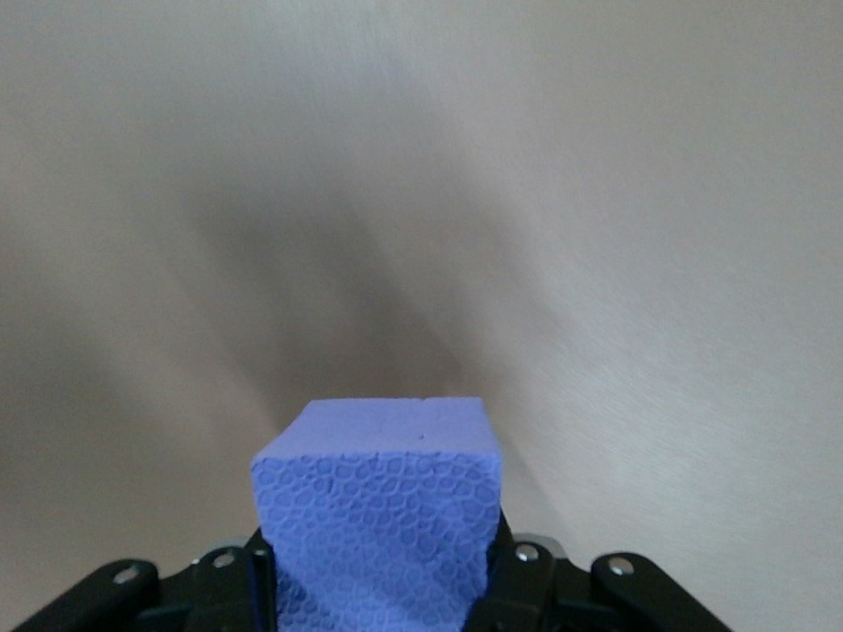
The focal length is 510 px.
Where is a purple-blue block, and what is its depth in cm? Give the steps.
Location: (378, 490)
Endpoints: (258, 514), (498, 514)
Span in pixels = 498 - 258 = 240 px
Real span ≈ 5.5 cm
Distance = focal length * real span / span in pixels = 510 * 5.5 / 240 = 11.7 cm
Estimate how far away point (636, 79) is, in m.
0.192
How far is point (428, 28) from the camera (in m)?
0.199
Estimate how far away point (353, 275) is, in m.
0.210
